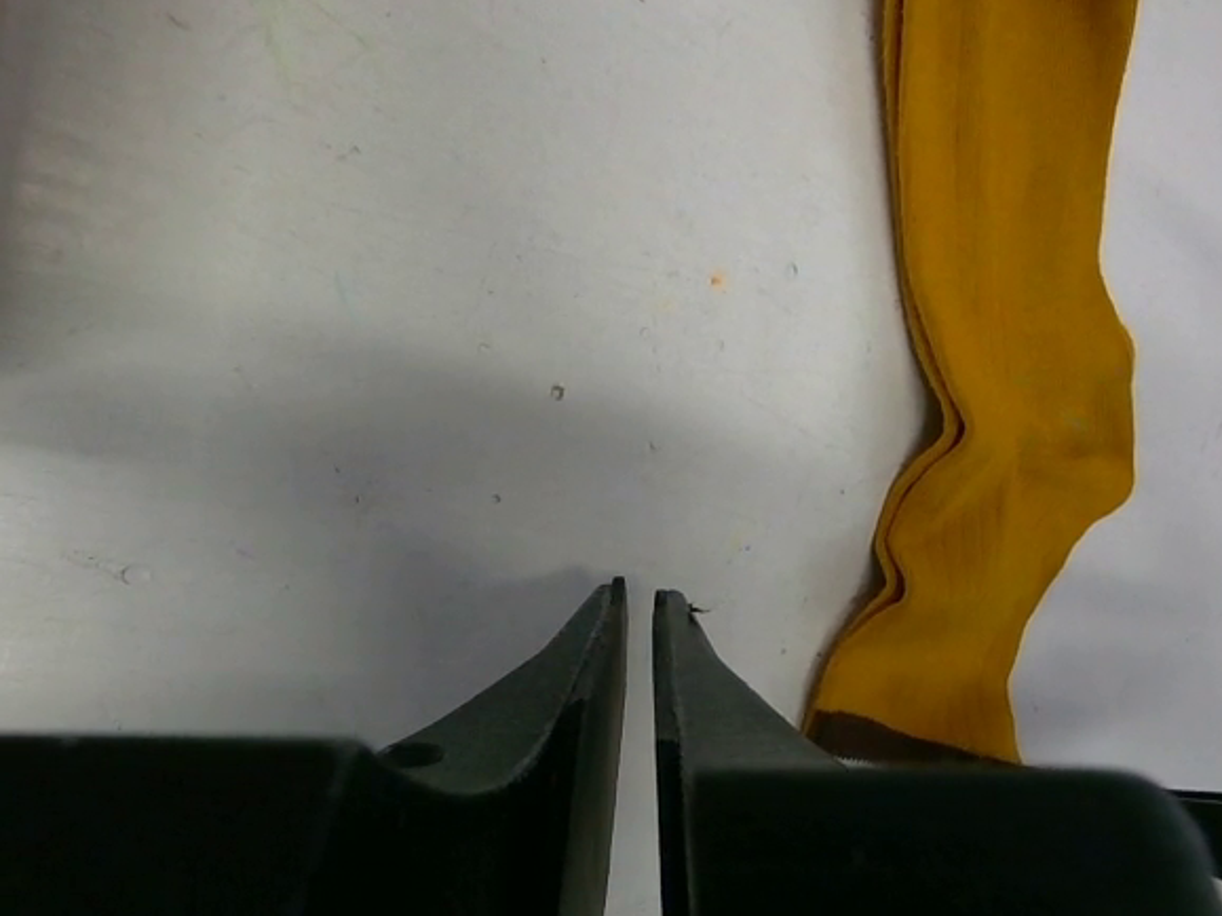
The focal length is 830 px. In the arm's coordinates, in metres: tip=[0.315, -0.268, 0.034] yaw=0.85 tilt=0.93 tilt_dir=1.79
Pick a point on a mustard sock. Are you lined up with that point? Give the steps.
Mustard sock: at (1001, 85)
Going straight down, the gripper lands at: (576, 579)
Offset right in the image ~ 0.118 m
Offset up in the image ~ 0.114 m
Image right, in the arm's axes = (cos(yaw), sin(yaw)) = (cos(0.85), sin(0.85)) = (0.660, 0.751)
Image up, in the arm's axes = (-sin(yaw), cos(yaw)) = (-0.751, 0.660)
Move = offset right * image right + offset up * image up = 0.118 * (0.660, 0.751) + 0.114 * (-0.751, 0.660) = (-0.008, 0.164) m
New position = tip + move = (0.315, -0.268) + (-0.008, 0.164) = (0.307, -0.104) m
Length of the move = sqrt((-0.008)**2 + 0.164**2) = 0.164 m
Lined up (within 0.02 m)? 0.164 >= 0.02, so no
